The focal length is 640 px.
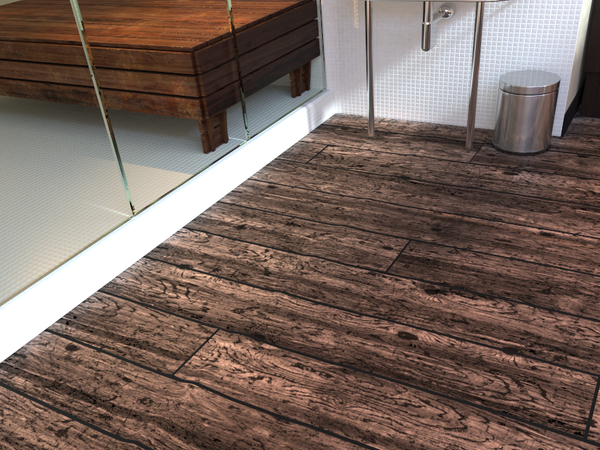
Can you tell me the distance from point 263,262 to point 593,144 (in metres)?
1.47

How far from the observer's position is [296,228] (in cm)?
217

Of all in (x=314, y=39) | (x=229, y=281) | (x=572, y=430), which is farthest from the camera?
(x=314, y=39)

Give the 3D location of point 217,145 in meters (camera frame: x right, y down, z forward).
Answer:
(-0.31, -0.29, 2.36)

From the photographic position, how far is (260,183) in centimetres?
250

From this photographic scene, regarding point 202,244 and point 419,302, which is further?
point 202,244

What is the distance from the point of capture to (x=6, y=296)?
1.67 metres

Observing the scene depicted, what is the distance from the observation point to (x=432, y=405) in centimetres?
145

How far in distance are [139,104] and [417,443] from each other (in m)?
1.26

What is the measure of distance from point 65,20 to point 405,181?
1.31 metres

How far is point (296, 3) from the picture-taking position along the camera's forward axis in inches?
105

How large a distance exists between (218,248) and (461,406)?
0.96 metres

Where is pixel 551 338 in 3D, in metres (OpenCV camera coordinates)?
(0.62, 0.28, 1.61)

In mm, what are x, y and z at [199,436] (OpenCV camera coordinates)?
(-222, 470, 1413)

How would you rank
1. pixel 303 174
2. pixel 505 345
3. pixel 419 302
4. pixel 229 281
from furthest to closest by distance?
1. pixel 303 174
2. pixel 229 281
3. pixel 419 302
4. pixel 505 345

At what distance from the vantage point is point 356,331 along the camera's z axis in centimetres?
168

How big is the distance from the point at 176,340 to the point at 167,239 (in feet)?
1.80

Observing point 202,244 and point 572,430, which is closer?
point 572,430

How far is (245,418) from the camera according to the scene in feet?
4.76

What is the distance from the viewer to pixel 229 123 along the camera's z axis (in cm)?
241

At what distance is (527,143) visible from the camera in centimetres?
252

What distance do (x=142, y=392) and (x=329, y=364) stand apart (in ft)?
1.51

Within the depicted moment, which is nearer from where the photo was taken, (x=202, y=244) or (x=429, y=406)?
(x=429, y=406)
